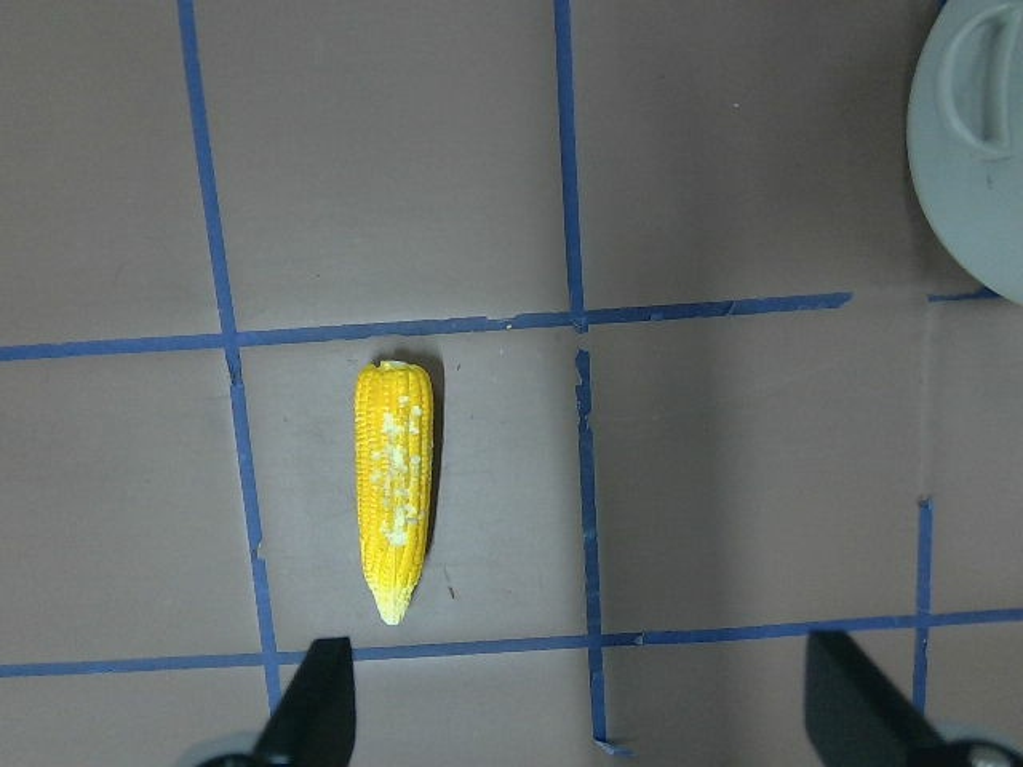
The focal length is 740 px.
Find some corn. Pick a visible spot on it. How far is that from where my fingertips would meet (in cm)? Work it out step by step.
Where the fingertips would meet: at (573, 652), depth ≈ 16.0 cm
Corn: at (392, 392), depth ≈ 46.8 cm
Forward = object depth - fingertip depth = 46.8 - 16.0 = 30.8 cm
Right of the fingertips ≈ -9.0 cm
Down from the fingertips ≈ -5.4 cm
Straight-line distance = sqrt(forward^2 + right^2 + down^2) = sqrt(30.8^2 + (-9.0)^2 + (-5.4)^2) = 32.5 cm
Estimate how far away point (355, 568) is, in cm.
53.7
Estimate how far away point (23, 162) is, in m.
0.49
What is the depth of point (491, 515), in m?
0.53
